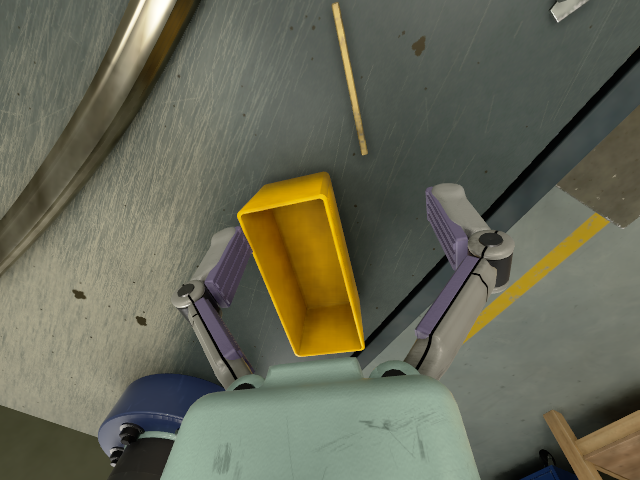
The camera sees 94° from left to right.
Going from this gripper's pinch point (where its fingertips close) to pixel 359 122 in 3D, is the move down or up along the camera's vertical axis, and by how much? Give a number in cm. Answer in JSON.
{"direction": "up", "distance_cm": 6.8}

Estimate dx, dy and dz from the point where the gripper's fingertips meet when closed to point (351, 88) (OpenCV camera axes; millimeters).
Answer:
(14, -85, 49)

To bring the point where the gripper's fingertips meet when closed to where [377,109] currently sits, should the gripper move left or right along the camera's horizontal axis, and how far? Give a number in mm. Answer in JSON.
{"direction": "right", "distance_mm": 31}

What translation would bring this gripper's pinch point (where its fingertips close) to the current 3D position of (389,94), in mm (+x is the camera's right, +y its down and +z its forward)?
(37, -83, 52)

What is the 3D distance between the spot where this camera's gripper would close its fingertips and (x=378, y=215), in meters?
0.101

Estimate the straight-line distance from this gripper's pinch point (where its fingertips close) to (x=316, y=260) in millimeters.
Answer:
116

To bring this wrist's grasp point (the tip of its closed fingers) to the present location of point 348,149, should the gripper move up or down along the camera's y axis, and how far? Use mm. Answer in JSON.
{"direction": "up", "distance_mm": 55}

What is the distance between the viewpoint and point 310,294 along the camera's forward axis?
26.1cm

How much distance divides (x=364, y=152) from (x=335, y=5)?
80 mm

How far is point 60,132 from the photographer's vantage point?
0.210 m

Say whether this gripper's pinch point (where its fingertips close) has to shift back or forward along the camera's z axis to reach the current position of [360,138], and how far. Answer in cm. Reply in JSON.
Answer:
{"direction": "forward", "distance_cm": 6.2}

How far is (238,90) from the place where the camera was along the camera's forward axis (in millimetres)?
187

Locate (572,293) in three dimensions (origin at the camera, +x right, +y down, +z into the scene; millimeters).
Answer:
(1084, 230, 1282)

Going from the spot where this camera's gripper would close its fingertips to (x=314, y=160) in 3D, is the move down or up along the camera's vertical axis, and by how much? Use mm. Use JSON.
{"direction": "up", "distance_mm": 49}

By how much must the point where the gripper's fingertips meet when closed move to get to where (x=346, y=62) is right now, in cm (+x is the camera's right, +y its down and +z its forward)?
(1.0, -9.7, 4.2)

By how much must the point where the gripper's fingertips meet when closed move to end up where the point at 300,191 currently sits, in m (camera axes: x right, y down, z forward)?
(-0.016, -0.023, 0.047)

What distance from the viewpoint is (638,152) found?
0.296 m

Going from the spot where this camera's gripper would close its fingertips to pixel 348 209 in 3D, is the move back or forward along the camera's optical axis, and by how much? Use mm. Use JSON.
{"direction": "forward", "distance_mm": 92}
